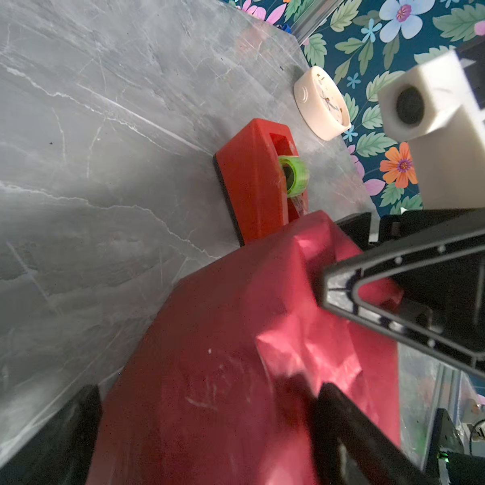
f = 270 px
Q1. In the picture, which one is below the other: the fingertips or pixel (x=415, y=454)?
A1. In the picture, pixel (x=415, y=454) is below the fingertips.

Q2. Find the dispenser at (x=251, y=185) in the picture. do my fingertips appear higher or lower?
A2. In the picture, the fingertips appear lower than the dispenser at (x=251, y=185).

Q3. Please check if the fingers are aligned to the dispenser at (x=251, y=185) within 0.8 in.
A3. no

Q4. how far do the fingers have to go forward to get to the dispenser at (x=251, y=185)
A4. To be level with the dispenser at (x=251, y=185), the gripper must still advance 0.200 m.

